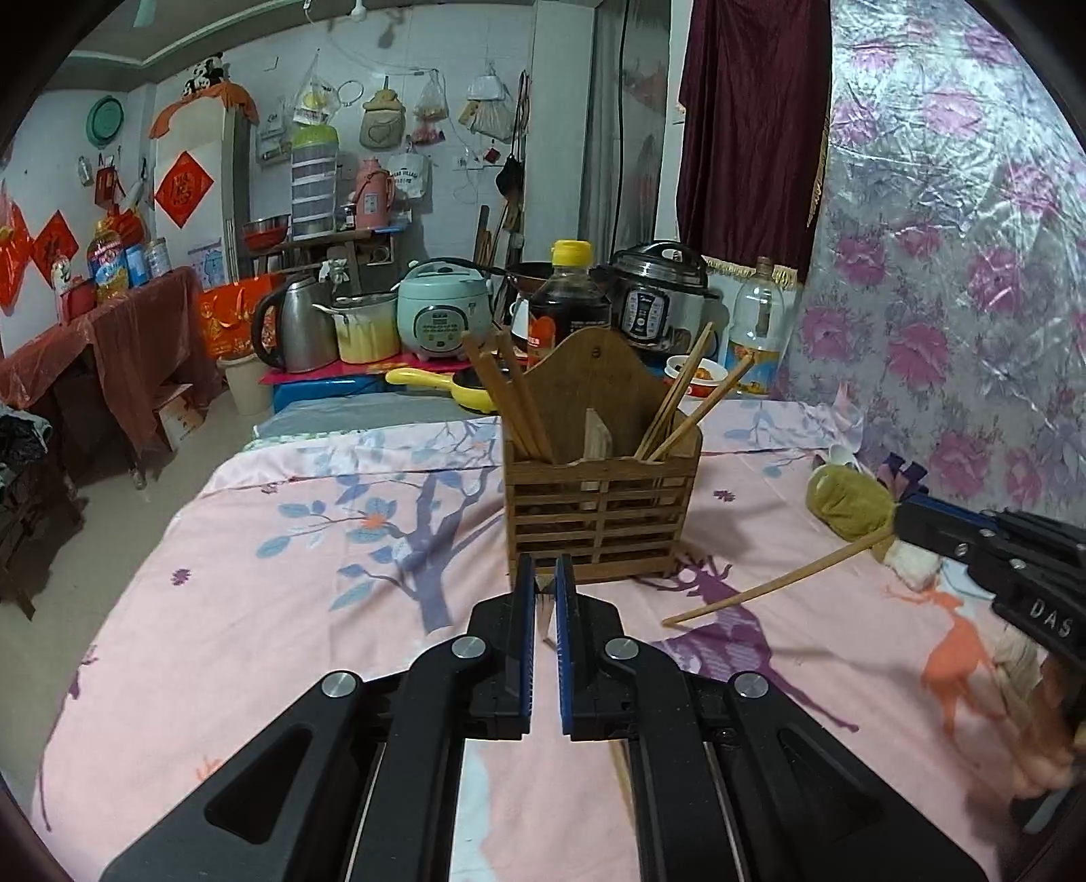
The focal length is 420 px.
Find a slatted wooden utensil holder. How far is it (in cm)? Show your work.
Position in the image: (616, 513)
Edge pixels: (584, 582), (617, 334)
Span in the image = √((617 - 584)² + (582 - 334)²) = 250 px
Real span ≈ 20.1 cm
Distance = focal length × real span / span in the image = 420 × 20.1 / 250 = 33.8 cm
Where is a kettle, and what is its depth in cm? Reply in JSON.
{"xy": [307, 344], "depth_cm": 83.5}
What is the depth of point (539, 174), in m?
1.82
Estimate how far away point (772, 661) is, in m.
0.26
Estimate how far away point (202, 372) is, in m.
1.48
